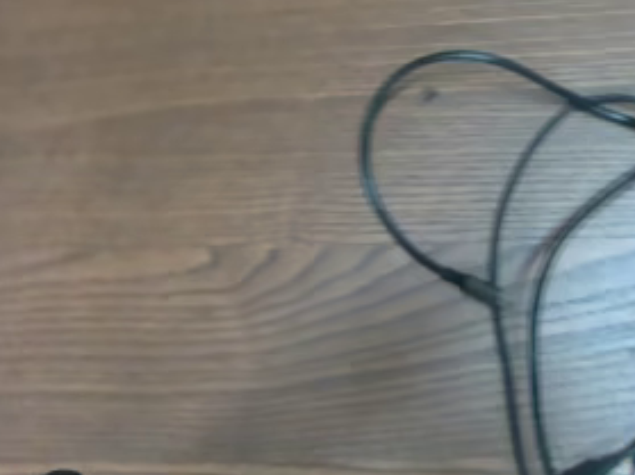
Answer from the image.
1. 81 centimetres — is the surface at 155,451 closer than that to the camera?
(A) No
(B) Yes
B
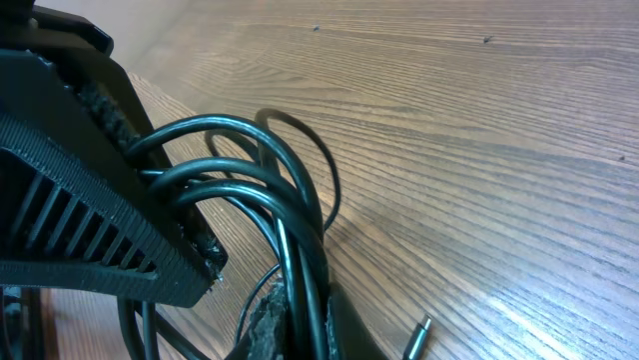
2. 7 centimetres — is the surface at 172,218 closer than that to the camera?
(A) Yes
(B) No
B
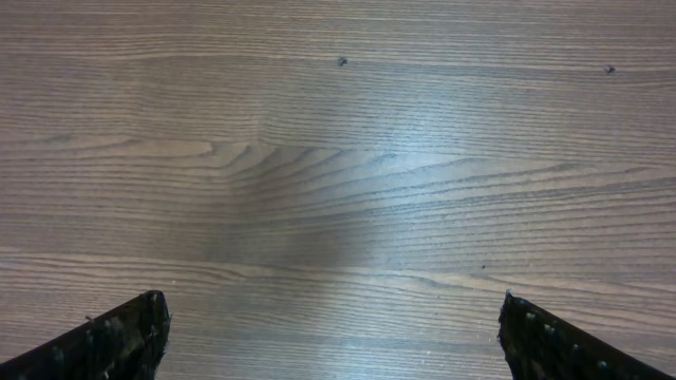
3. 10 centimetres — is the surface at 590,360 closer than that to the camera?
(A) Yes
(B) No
A
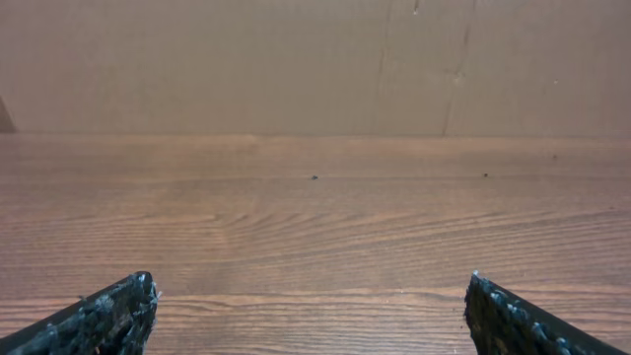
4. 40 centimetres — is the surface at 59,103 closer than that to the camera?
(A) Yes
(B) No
B
